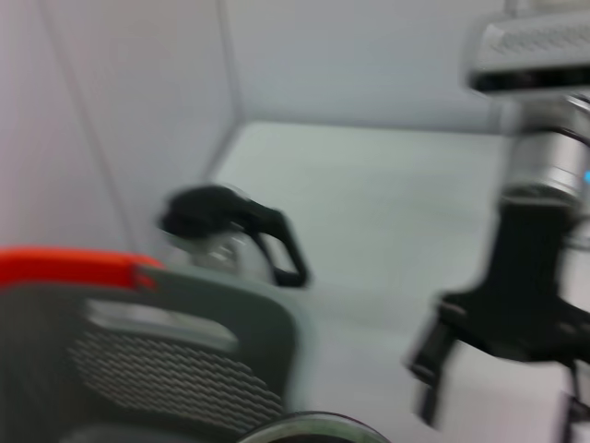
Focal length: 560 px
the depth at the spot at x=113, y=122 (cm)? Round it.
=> 57 centimeters
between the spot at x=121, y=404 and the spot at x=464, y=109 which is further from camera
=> the spot at x=464, y=109
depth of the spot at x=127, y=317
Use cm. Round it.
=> 43 centimeters
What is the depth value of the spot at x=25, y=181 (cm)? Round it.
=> 45 centimeters
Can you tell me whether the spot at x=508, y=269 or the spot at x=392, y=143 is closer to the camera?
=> the spot at x=508, y=269
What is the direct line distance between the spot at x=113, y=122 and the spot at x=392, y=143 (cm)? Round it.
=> 41 centimeters
